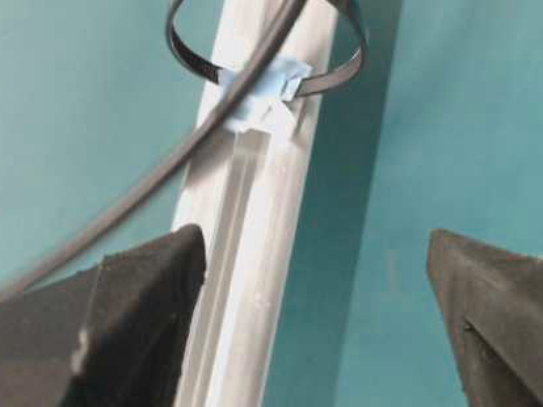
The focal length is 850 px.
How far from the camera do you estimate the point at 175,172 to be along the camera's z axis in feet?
0.76

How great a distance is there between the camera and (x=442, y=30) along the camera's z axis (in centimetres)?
26.0

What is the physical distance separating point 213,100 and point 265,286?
47 mm

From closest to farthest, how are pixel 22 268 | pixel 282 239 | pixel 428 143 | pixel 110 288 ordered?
pixel 110 288, pixel 282 239, pixel 22 268, pixel 428 143

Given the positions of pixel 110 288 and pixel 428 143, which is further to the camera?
pixel 428 143

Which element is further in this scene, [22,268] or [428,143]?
[428,143]

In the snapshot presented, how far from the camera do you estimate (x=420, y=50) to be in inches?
10.12

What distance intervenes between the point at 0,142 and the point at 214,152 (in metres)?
0.06

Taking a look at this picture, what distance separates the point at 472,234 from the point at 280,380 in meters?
0.07

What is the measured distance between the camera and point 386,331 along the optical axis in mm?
231

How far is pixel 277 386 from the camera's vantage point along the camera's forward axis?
0.22m

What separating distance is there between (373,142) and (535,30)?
0.216 feet

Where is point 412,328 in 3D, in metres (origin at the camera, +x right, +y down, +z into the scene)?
(0.039, 0.034, 0.232)

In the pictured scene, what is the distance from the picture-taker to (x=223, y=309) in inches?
7.96

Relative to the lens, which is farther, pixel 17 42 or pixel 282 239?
pixel 17 42

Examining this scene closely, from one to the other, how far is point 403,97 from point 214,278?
0.09m

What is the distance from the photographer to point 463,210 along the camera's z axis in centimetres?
24.3

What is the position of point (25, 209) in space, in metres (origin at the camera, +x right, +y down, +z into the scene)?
(-0.066, 0.002, 0.230)

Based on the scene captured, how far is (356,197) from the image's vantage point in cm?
24.1

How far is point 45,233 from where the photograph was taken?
0.751 feet

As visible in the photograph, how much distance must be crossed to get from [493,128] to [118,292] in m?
0.18

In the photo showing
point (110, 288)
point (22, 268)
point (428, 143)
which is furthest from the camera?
point (428, 143)

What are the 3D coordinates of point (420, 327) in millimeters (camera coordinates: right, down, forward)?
(41, 34, 232)
